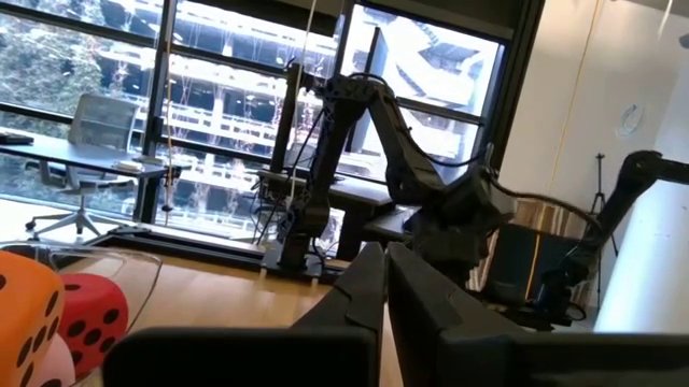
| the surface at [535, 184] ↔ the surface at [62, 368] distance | 271 centimetres |
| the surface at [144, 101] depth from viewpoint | 241 centimetres |
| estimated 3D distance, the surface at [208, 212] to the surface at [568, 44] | 277 centimetres |
